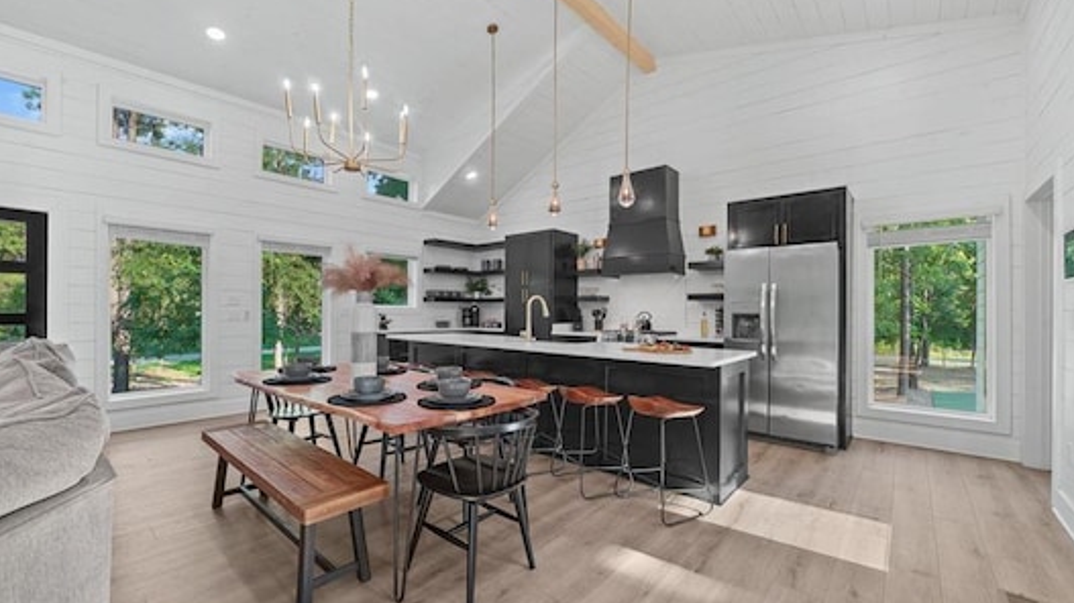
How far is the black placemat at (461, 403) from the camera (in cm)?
229.9
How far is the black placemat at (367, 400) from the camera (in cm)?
233.8
